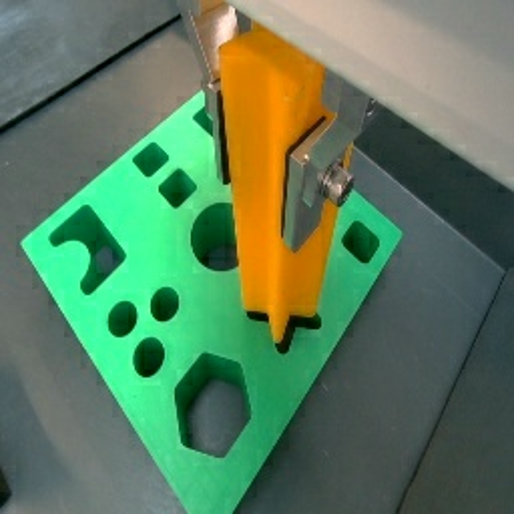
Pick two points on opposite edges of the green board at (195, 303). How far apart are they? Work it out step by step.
True size ≈ 23.6 cm
Edge pixels: (53, 215), (314, 378)
Apparent size = √((314 − 53)² + (378 − 215)²) = 308 px
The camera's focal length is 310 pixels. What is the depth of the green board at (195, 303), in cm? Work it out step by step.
Distance = focal length × true size ÷ apparent size = 310 × 23.6 ÷ 308 = 23.8 cm
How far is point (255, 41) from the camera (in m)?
0.119
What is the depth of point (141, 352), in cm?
23.1
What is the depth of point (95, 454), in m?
0.241
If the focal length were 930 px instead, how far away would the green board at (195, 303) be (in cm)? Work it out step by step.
Distance = focal length × true size ÷ apparent size = 930 × 23.6 ÷ 308 = 71.3 cm
